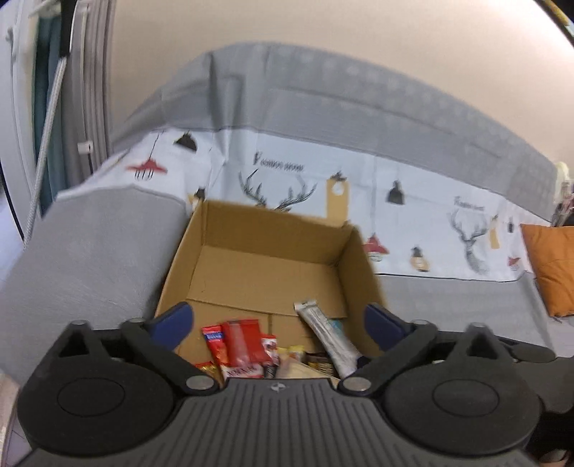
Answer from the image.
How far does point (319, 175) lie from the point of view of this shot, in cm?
About 64.2 centimeters.

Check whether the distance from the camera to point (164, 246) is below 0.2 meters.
No.

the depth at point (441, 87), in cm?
About 68.3 centimeters.

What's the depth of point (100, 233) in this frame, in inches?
About 11.0 inches.

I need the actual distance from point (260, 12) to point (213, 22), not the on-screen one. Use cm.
About 14.9 centimeters.

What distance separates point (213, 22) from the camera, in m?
About 0.598 meters.

